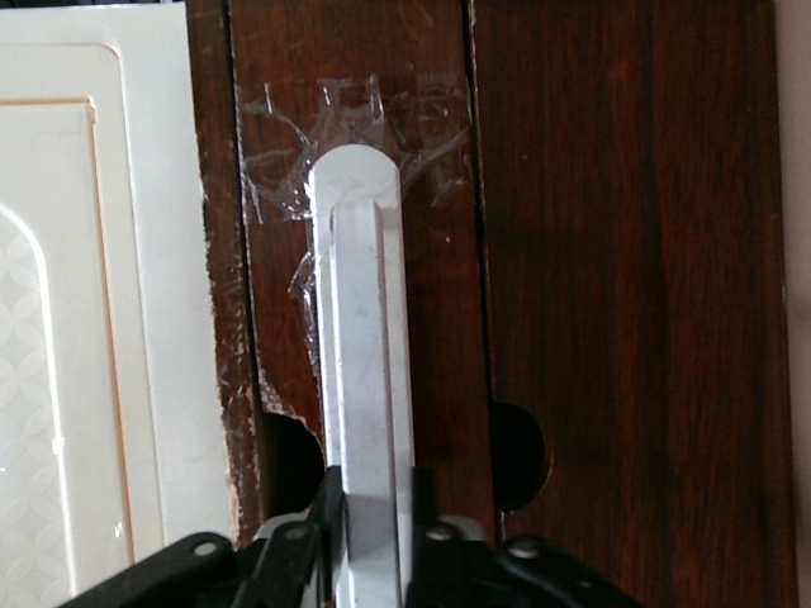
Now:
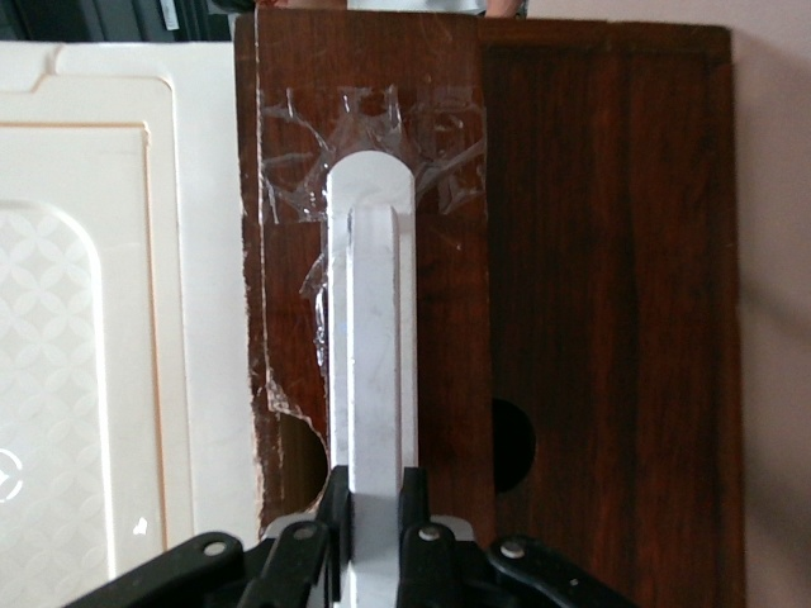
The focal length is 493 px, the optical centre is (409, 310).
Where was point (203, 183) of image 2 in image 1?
[160, 165]
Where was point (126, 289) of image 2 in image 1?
[77, 290]
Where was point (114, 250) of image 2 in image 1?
[62, 245]
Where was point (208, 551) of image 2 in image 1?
on the gripper
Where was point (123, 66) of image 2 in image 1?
[60, 31]
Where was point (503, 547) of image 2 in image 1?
on the gripper
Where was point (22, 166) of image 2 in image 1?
out of view
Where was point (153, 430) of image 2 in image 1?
[116, 448]
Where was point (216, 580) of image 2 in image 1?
on the gripper
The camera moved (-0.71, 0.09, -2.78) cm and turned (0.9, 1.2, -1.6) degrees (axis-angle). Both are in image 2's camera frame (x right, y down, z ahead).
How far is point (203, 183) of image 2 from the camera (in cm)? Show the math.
Same point in image 1: (160, 165)
Lens distortion: small
With the camera's turn undone = (160, 165) rotated by (-0.9, -1.2, 1.6) degrees = (152, 165)
Disparity in x = 152 − 203 = -51 px
Pixels from centre = 152 − 409 = -257 px
Depth = (focal length × move right − pixels from centre × move ahead) / disparity = (493 × (-0.71) − (-257) × (-2.78)) / (-51) = (-350.03 − 714.46) / (-51) = -1064.49 / (-51) = 20.9 cm
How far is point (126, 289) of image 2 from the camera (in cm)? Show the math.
Same point in image 1: (77, 290)
Lens distortion: small
With the camera's turn undone = (77, 290) rotated by (-0.9, -1.2, 1.6) degrees = (63, 288)
Disparity in x = 63 − 126 = -63 px
Pixels from centre = 63 − 409 = -346 px
Depth = (focal length × move right − pixels from centre × move ahead) / disparity = (493 × (-0.71) − (-346) × (-2.78)) / (-63) = (-350.03 − 961.88) / (-63) = -1311.91 / (-63) = 20.8 cm
